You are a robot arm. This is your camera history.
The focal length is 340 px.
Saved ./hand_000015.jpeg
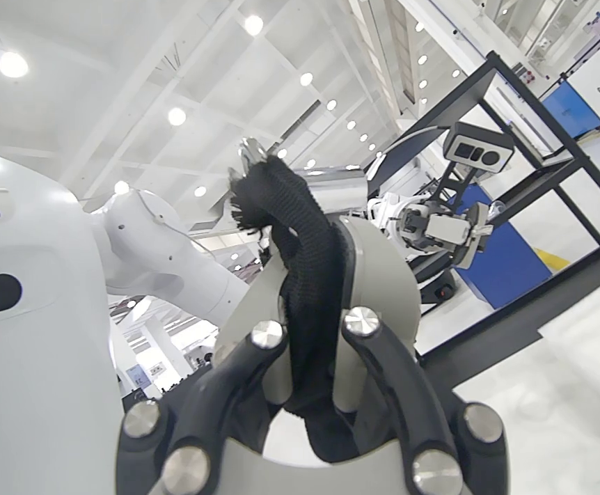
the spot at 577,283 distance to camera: 0.95 meters
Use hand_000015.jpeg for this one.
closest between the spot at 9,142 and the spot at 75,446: the spot at 75,446
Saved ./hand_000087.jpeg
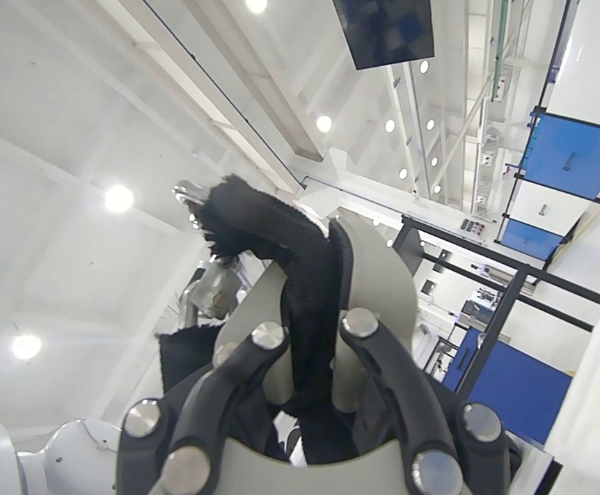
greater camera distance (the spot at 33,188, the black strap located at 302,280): the spot at 33,188
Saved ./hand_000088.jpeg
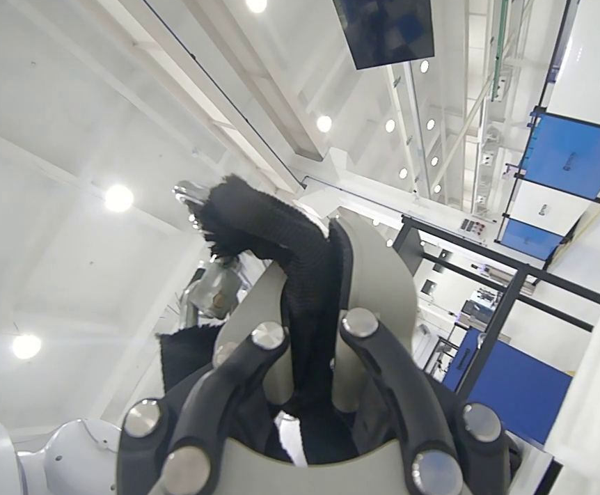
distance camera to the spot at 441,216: 4.74 meters
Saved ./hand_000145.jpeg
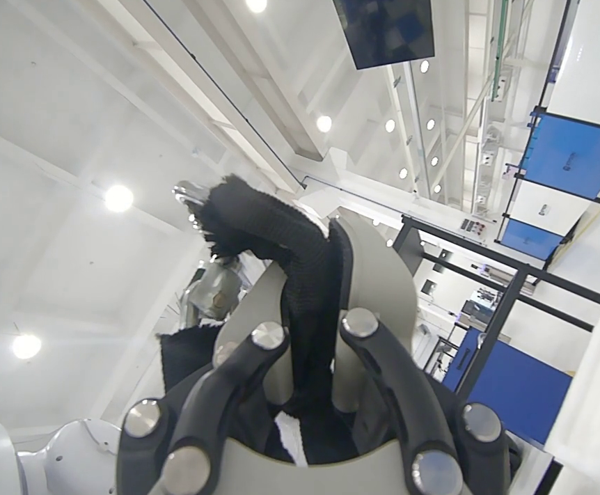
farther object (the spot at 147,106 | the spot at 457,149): the spot at 457,149
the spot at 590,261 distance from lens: 3.11 meters
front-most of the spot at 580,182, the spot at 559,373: the spot at 559,373
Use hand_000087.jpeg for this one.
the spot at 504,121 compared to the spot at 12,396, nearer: the spot at 12,396
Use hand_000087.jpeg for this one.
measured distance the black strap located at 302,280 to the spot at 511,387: 2.18 meters
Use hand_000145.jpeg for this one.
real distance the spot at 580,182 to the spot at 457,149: 2.78 meters
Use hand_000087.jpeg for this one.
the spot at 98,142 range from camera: 3.27 meters
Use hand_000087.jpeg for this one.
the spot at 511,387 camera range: 1.76 meters
